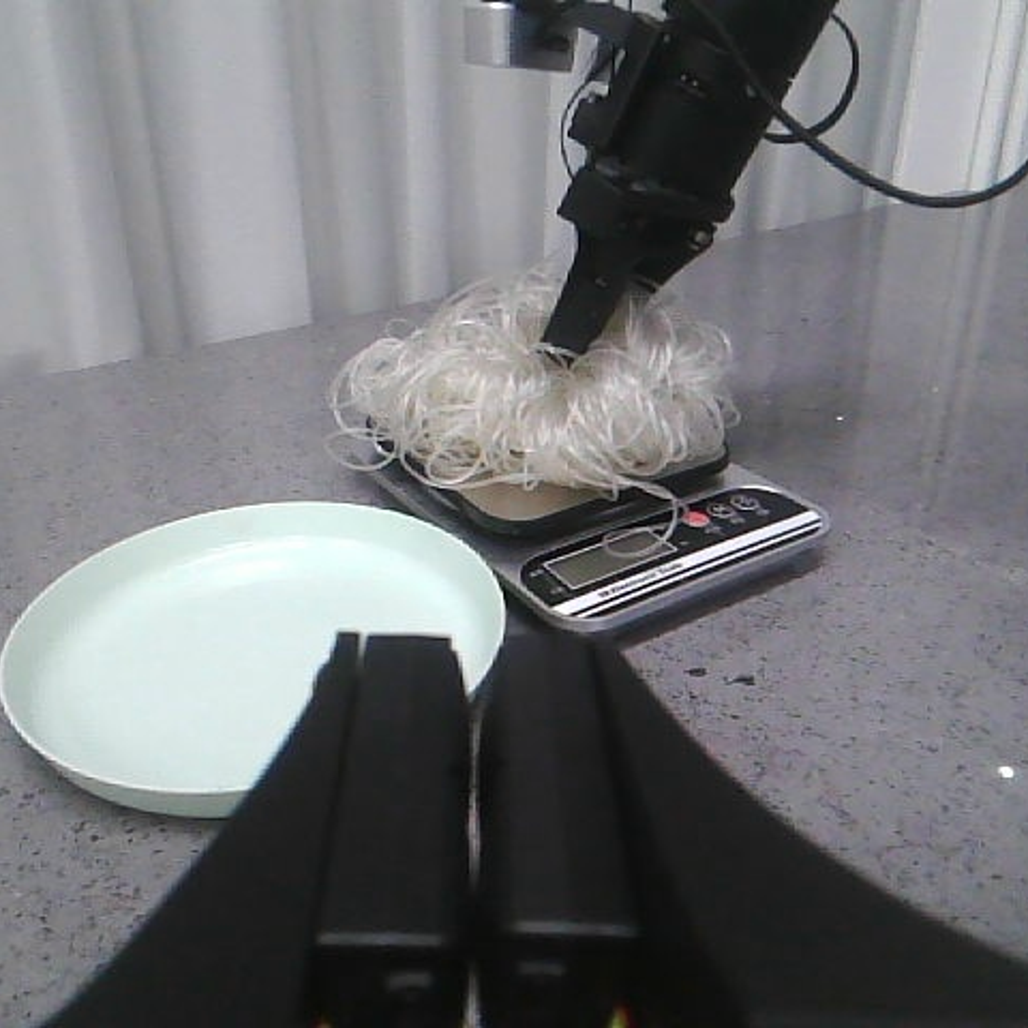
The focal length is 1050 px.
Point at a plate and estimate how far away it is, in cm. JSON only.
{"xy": [159, 669], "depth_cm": 39.7}
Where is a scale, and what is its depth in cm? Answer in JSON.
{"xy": [611, 572], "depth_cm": 41.8}
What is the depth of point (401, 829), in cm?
8.3
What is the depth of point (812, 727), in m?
0.365
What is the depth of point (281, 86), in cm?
71.5
